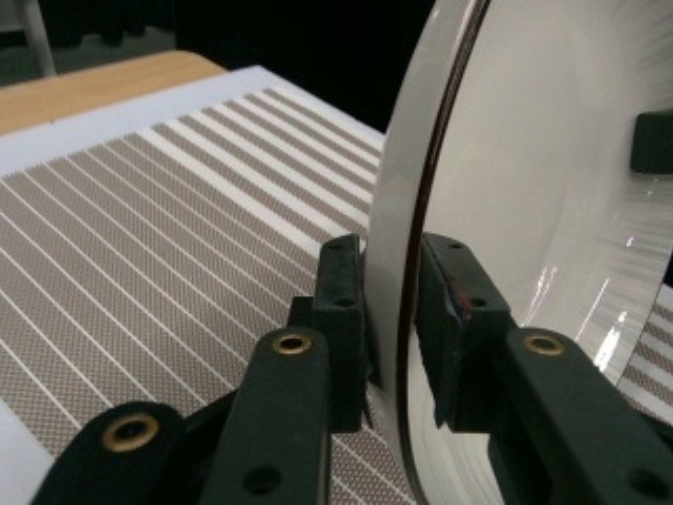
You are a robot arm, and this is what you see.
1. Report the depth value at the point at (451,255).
9.3 centimeters
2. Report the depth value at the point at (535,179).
16.8 centimeters
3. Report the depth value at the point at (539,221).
17.9 centimeters
